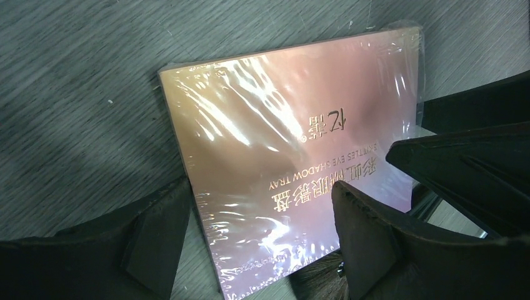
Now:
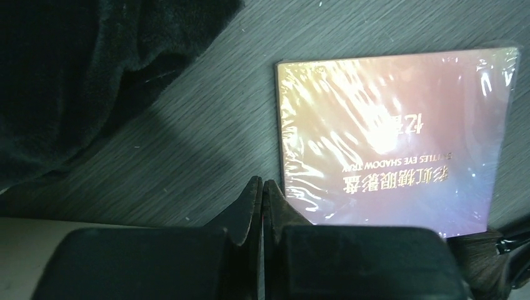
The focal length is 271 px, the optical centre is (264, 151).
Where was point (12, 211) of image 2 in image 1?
out of view
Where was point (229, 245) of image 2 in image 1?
on the gripper
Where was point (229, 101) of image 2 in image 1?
out of view
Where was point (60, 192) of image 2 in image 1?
out of view
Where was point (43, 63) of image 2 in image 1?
out of view
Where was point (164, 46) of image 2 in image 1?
out of view
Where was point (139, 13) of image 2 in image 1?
out of view
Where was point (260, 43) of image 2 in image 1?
out of view
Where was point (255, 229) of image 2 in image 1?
on the gripper
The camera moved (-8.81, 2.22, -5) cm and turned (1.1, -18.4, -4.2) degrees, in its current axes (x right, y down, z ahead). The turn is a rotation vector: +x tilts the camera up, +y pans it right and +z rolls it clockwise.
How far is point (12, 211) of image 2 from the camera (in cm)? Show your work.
Same point in image 1: out of view, so can't triangulate
Depth by eye: about 18.2 cm
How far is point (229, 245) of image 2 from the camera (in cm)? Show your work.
Same point in image 1: it moves with the camera, so can't triangulate
Depth by eye: about 4.1 cm
